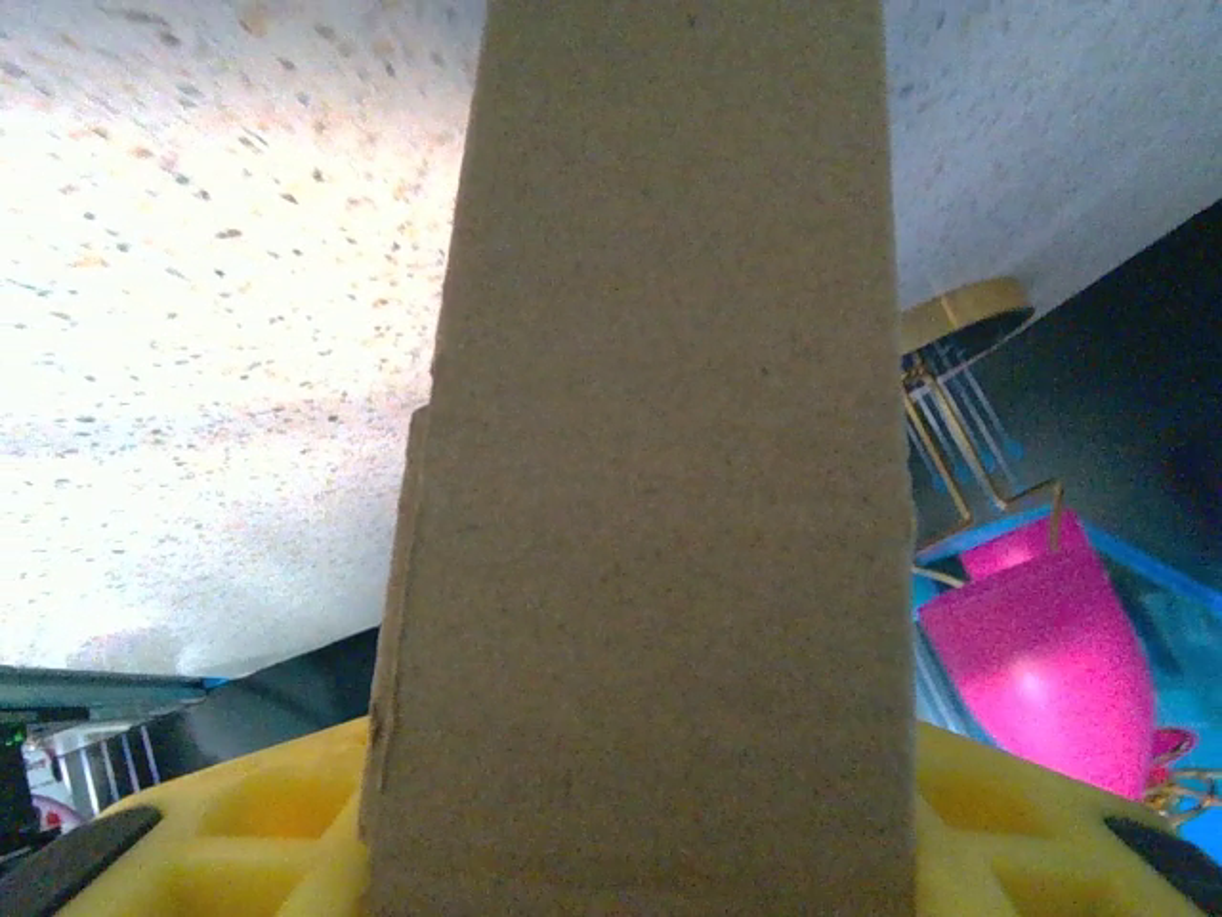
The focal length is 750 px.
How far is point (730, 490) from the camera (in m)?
0.06
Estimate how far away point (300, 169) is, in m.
0.13
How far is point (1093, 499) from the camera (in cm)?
59.8
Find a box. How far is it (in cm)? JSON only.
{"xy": [650, 480], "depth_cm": 6.3}
